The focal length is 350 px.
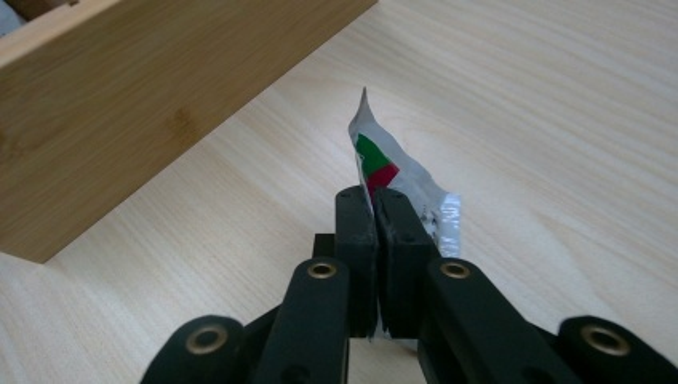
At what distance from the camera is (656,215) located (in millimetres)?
148

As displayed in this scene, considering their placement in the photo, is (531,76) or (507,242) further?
(531,76)

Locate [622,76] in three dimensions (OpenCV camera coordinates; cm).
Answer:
(15.2, -6.2, 18.4)

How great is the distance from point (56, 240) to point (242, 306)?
8.6 cm

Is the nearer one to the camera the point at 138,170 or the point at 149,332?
the point at 149,332

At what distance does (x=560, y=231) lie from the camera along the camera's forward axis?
147 mm

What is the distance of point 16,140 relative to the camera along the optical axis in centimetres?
11.3

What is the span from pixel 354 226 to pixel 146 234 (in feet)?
0.37

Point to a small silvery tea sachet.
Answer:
(397, 176)

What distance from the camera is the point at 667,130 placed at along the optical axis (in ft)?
0.55

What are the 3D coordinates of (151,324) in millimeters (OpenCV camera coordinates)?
(-73, 52, 136)

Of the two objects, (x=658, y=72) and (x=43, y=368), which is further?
(x=658, y=72)

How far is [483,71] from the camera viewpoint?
18.9 cm

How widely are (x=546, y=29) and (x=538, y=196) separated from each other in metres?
0.11

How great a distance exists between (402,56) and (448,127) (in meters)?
0.05

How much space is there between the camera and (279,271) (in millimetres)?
143

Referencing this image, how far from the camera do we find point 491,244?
0.477 ft

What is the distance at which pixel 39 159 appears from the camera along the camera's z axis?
0.400ft
